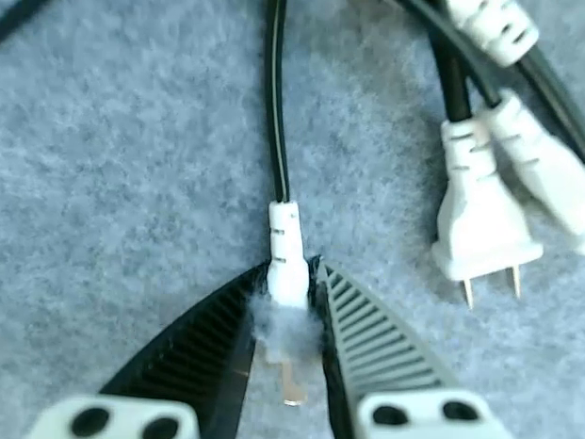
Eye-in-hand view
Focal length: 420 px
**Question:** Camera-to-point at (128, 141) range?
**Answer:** About 12.9 cm

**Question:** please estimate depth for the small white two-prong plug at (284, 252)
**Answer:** About 12.0 cm

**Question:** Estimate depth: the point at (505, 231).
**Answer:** About 12.4 cm

